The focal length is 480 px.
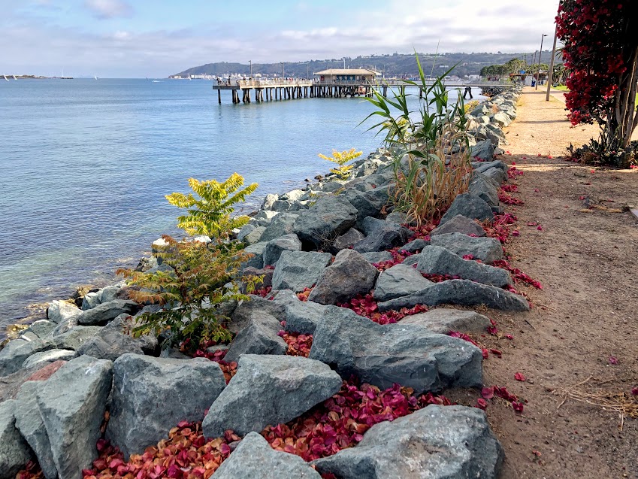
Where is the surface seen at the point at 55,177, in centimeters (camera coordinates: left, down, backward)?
(1217, -289, -2230)

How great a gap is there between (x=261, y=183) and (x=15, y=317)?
12590 millimetres

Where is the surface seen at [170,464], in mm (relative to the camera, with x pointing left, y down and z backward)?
(933, 1416, -3037)

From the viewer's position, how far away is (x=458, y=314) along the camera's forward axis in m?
4.23

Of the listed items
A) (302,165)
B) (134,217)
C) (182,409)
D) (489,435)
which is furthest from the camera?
(302,165)

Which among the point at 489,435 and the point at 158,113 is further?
the point at 158,113

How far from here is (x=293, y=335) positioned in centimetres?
447

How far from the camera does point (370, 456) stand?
2.59m

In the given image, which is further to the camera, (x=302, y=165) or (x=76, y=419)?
(x=302, y=165)

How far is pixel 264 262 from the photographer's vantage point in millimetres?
7520

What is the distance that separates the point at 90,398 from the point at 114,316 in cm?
435

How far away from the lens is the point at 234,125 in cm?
4519

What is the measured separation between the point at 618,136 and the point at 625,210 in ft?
15.4

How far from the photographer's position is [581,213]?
7734 mm

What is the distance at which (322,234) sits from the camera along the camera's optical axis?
7809 millimetres

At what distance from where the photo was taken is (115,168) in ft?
80.2

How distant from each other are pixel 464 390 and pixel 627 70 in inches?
435

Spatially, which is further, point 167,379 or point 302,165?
point 302,165

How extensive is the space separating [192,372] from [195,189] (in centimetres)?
438

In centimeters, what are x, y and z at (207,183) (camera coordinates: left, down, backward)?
(171, -86, -737)

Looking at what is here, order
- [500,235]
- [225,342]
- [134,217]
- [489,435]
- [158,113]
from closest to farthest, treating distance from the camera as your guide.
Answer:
[489,435]
[225,342]
[500,235]
[134,217]
[158,113]

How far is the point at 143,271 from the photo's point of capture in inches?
416

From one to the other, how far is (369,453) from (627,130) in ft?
39.5
